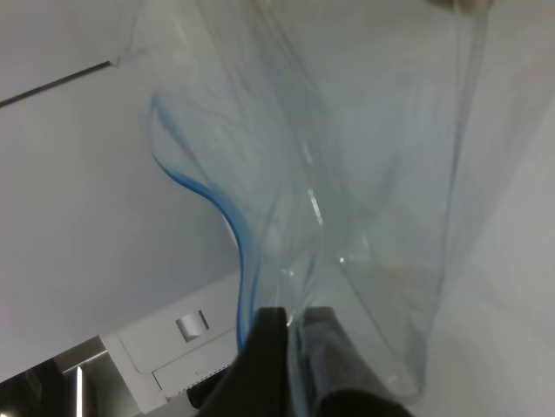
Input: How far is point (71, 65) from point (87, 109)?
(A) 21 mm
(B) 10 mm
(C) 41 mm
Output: C
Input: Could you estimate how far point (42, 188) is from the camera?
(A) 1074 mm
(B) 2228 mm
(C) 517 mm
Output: C
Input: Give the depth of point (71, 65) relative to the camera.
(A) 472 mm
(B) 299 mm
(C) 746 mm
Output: A
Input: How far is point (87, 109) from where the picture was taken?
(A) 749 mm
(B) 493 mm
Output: B
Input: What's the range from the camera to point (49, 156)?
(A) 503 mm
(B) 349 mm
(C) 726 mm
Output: A
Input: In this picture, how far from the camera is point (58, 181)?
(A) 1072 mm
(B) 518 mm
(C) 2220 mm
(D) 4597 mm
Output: B
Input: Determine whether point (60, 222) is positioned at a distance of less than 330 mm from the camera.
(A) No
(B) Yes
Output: A
